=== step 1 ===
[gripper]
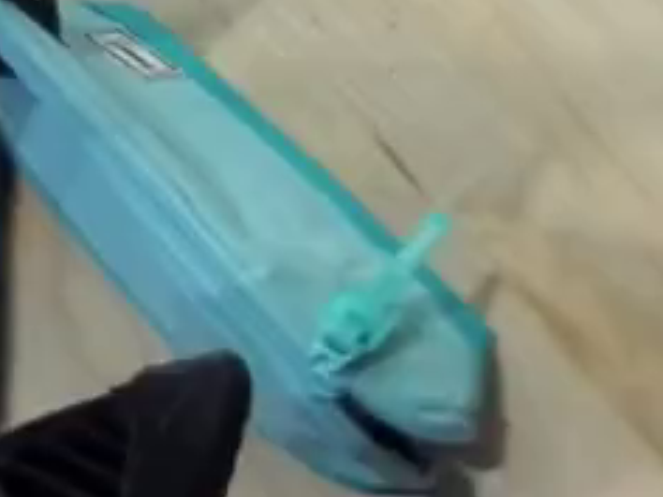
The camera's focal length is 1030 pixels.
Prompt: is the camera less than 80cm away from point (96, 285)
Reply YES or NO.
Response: YES

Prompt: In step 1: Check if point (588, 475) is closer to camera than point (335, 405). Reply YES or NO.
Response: NO

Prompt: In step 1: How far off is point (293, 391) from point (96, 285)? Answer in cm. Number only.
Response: 14.5

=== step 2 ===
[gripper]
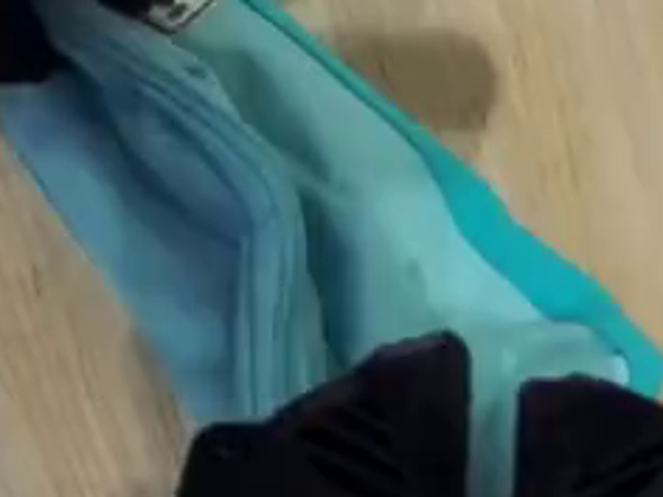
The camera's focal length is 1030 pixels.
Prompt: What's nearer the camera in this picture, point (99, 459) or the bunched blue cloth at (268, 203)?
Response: bunched blue cloth at (268, 203)

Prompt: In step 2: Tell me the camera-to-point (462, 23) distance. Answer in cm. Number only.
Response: 34.7

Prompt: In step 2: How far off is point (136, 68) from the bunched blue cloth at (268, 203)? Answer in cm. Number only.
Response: 4.6

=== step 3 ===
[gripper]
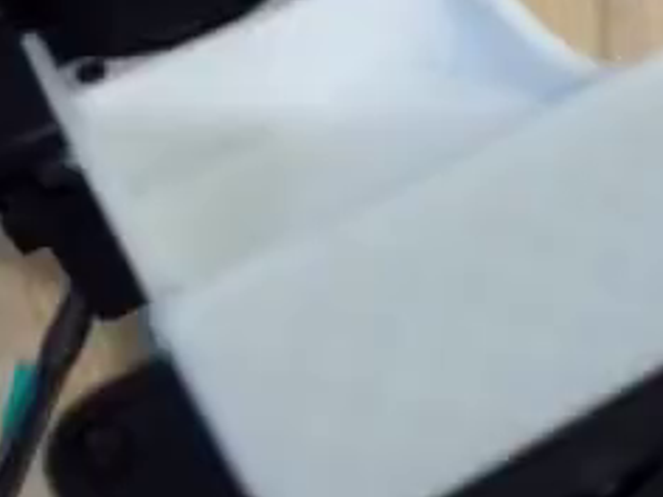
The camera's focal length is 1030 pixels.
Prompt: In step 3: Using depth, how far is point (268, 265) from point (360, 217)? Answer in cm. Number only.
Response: 1.0

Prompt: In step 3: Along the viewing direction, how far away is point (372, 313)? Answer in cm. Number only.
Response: 9.9

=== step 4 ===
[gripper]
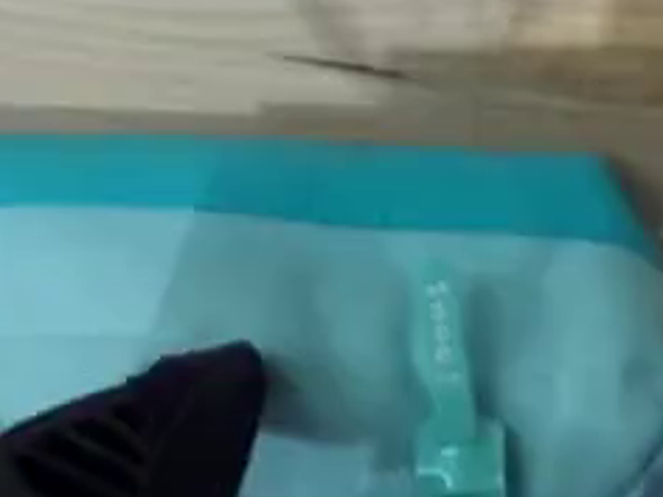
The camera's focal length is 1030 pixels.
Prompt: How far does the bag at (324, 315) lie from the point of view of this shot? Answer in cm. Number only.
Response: 21.6

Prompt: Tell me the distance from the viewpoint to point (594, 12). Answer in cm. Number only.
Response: 21.9

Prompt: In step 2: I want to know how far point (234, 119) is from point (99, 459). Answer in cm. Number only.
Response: 15.4

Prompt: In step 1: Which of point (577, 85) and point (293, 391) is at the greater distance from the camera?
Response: point (577, 85)

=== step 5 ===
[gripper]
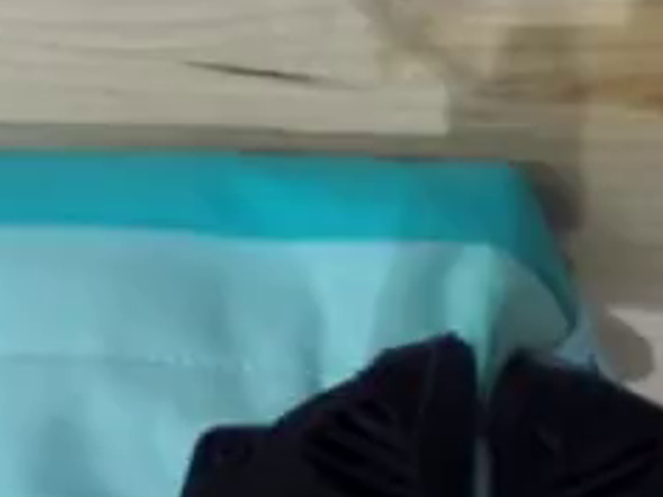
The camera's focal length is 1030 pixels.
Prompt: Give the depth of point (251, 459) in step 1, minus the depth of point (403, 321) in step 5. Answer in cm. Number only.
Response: 16.2

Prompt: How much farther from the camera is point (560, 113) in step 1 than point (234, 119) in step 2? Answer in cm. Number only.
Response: 14.7

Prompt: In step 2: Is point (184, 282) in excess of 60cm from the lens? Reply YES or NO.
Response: NO

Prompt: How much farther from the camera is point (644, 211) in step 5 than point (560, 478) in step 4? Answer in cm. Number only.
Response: 4.4

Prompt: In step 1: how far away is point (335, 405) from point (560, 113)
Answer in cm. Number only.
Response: 16.2

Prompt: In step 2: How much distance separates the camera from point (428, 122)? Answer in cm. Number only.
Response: 35.1

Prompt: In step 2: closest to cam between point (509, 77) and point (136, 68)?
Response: point (136, 68)

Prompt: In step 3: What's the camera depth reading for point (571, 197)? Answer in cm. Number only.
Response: 10.1

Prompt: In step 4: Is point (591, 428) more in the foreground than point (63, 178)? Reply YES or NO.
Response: YES

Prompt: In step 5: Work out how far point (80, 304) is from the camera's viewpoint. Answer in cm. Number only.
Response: 24.1

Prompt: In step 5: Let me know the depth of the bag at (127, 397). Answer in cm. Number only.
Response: 23.1

